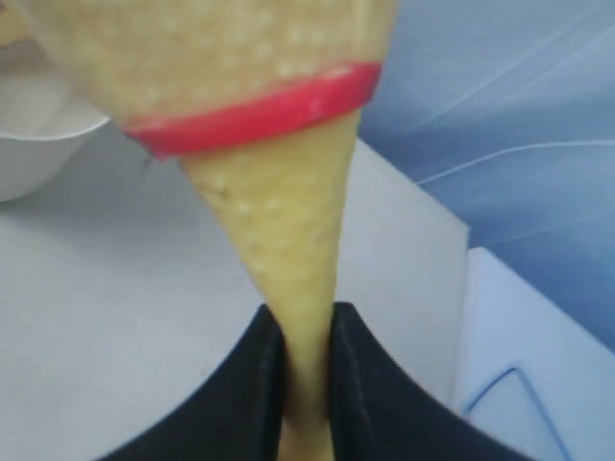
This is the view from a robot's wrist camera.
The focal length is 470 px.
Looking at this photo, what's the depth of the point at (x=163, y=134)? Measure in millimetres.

70 millimetres

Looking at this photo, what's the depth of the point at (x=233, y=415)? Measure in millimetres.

70 millimetres

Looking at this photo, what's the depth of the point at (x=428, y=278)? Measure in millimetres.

617 millimetres

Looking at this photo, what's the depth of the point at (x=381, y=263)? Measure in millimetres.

570 millimetres

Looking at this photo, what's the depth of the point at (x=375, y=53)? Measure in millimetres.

77 millimetres

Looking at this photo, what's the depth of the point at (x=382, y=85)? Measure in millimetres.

645 millimetres

